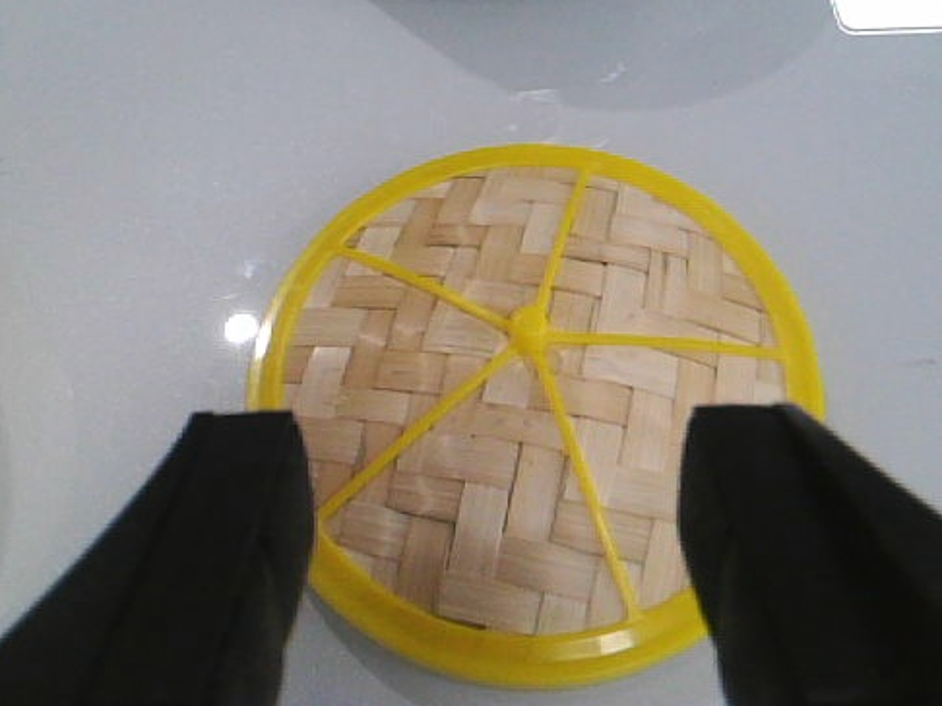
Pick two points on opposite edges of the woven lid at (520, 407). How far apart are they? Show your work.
Physical span ~ 21.8 cm
Opposite edges: (394, 646), (646, 170)
Span in the image = sqrt((646 - 394)**2 + (646 - 170)**2) = 539 px
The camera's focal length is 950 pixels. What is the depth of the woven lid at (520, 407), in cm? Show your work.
Distance from the camera = focal length * physical span / span in the image = 950 * 21.8 / 539 = 38.4 cm
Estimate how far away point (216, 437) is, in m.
0.099
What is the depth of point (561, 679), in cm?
31.1
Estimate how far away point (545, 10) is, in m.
0.512
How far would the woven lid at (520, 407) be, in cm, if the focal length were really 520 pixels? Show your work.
Distance from the camera = focal length * physical span / span in the image = 520 * 21.8 / 539 = 21.0 cm
